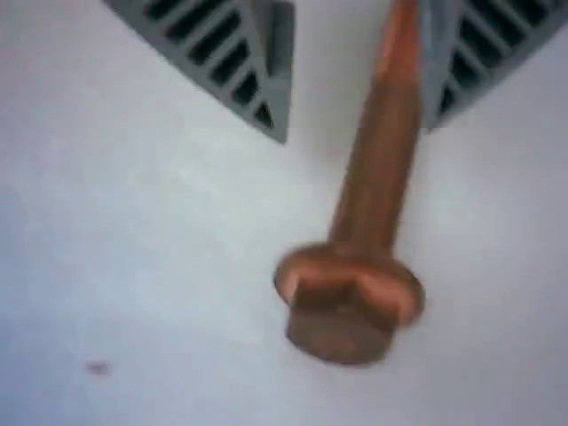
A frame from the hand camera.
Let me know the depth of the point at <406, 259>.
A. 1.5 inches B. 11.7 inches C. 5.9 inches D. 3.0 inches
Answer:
C
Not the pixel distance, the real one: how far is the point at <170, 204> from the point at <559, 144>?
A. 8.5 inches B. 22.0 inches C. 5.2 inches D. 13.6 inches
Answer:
C
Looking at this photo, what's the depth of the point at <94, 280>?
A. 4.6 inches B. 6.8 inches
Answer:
B
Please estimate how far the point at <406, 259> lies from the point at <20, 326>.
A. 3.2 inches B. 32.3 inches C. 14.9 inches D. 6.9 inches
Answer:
D
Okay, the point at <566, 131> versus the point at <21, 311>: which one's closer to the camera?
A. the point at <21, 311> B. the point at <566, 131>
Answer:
B
